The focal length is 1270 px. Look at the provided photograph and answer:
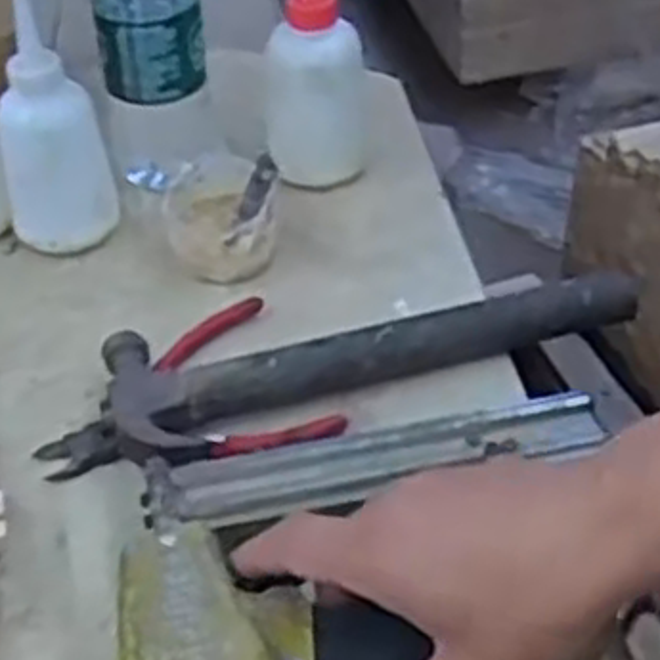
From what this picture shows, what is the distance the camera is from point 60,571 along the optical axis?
0.573 metres

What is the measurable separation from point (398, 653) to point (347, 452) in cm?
11.6

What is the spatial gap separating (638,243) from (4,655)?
100.4 centimetres

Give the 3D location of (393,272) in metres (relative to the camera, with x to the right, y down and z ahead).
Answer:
(0.036, -0.033, 0.729)

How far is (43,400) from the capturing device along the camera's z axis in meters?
0.661

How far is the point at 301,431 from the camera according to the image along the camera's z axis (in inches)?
24.13

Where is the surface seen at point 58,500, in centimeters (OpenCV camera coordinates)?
(-13.1, 8.2, 60.5)

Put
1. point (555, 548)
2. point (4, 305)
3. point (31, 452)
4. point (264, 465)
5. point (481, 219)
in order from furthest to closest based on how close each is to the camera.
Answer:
point (481, 219), point (4, 305), point (31, 452), point (264, 465), point (555, 548)

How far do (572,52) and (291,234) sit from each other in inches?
53.95

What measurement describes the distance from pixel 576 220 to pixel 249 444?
976 millimetres

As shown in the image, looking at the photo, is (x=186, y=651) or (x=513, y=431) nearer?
(x=186, y=651)

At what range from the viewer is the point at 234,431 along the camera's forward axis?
61.7cm

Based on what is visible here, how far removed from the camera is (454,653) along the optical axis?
0.456m

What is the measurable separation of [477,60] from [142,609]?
5.302 feet

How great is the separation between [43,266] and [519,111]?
56.37 inches

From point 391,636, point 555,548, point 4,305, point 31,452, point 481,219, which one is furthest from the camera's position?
point 481,219

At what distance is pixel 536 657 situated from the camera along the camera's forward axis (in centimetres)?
44.4

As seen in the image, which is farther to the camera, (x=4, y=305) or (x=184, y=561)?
(x=4, y=305)

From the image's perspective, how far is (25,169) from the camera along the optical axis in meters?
0.715

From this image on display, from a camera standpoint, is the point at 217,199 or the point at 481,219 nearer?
the point at 217,199

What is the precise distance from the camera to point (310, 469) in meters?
0.567

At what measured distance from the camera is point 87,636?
1.799 feet

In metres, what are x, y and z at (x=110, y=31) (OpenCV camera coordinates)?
(-0.125, -0.169, 0.716)
